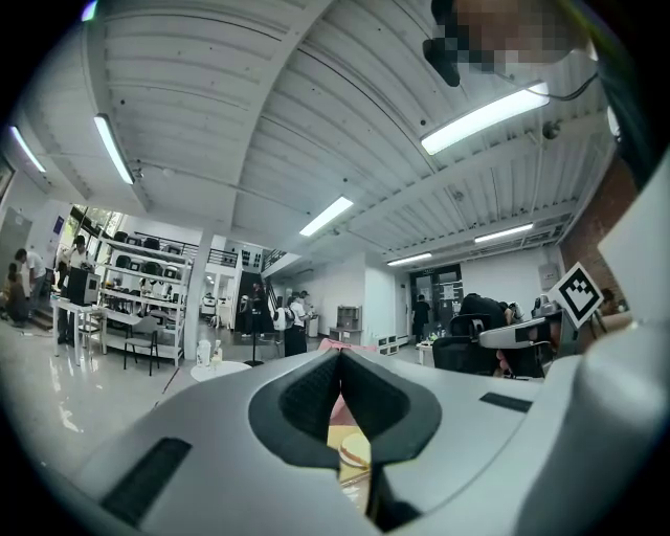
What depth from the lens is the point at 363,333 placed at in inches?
145.77

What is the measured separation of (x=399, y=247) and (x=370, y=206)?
1.97 metres

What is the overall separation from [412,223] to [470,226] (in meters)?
1.34

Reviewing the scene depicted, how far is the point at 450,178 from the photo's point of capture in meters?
1.59

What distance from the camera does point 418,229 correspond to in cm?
314.8

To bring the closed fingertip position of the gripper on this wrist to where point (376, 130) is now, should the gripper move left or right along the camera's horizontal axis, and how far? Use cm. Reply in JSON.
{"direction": "right", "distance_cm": 39.3}

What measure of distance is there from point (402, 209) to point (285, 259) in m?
3.69

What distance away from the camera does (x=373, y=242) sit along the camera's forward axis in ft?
12.66

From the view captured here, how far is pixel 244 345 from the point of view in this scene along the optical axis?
2.99m

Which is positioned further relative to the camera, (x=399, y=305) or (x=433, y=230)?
(x=399, y=305)

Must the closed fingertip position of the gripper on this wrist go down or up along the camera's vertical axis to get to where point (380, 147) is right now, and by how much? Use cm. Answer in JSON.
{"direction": "up", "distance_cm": 142.2}

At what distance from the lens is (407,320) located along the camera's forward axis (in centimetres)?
480.1

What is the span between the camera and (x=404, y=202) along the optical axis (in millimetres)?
2132

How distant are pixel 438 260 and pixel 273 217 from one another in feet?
15.10

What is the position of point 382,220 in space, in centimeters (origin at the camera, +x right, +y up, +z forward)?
(88.6, 95.8, 293.3)

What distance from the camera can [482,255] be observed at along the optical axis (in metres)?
3.38

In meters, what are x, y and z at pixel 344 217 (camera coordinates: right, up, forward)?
(0.149, 0.989, 2.894)

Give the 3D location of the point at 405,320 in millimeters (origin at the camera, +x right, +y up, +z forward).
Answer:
(2219, -1665, 4750)

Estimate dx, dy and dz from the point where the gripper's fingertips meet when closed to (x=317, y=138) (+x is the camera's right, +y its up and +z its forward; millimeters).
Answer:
(-216, 1468, 1303)

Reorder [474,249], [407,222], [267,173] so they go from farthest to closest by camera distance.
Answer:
[474,249], [407,222], [267,173]

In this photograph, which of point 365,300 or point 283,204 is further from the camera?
point 365,300

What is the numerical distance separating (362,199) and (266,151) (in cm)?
154.0

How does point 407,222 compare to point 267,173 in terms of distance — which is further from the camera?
point 407,222

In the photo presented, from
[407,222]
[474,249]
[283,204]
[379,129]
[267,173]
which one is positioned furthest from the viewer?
[474,249]

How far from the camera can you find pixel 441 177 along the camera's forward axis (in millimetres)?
1652

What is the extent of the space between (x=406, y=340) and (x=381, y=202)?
4310 millimetres

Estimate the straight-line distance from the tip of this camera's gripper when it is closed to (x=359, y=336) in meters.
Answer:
4.01
